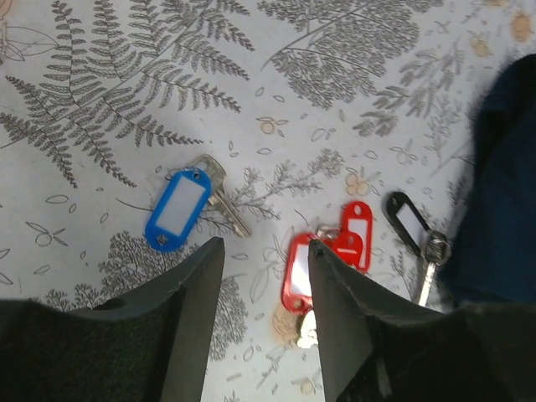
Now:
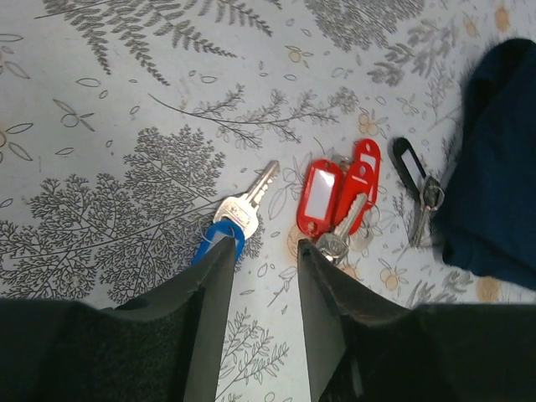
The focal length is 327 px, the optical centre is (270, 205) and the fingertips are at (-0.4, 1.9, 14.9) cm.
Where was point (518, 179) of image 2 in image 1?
out of view
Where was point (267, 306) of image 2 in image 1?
[256, 389]
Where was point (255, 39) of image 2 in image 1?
[222, 119]
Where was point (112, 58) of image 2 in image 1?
[77, 170]
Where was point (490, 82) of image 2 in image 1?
[502, 113]
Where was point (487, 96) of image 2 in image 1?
[500, 128]
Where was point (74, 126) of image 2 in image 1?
[48, 244]
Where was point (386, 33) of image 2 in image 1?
[373, 78]
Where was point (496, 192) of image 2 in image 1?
[512, 241]
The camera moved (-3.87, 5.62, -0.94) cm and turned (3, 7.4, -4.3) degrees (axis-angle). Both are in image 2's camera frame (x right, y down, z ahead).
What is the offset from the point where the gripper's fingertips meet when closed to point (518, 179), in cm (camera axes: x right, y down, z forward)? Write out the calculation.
Match in image 1: out of view, so can't triangulate
Estimated depth ≈ 24.8 cm
Right of the camera ≈ 19.2 cm
Down from the camera ≈ -2.0 cm
From the fingertips = (right, down, depth) − fingertips = (19.2, -2.0, 24.8) − (-0.4, 1.9, 14.9) = (19.6, -3.9, 9.9) cm
Would closing now pinch that exact spot? no
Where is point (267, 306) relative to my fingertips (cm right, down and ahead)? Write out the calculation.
Match in image 1: (256, 389)
Lens distortion: small
Corrected for the turn = (256, 389) rotated by (-3, -7.4, 4.3) degrees = (197, 412)
Parallax in y = 412 − 306 = 106 px
Pixels from centre = 412 − 205 = 207 px
Depth = (focal length × move down − pixels from centre × move ahead) / parallax = (327 × 5.62 − 207 × (-0.94)) / 106 = (1837.74 − (-194.58)) / 106 = 2032.32 / 106 = 19.2 cm
Right of the camera = (x − centre x) × depth / focal length = (267 − 270) × 19.2 / 327 = -0.2 cm
Down from the camera = (y − centre y) × depth / focal length = (306 − 205) × 19.2 / 327 = 5.9 cm
From the fingertips = (right, down, depth) − fingertips = (-0.2, 5.9, 19.2) − (-0.4, 1.9, 14.9) = (0.2, 4.0, 4.3) cm
Would closing now pinch that exact spot? no
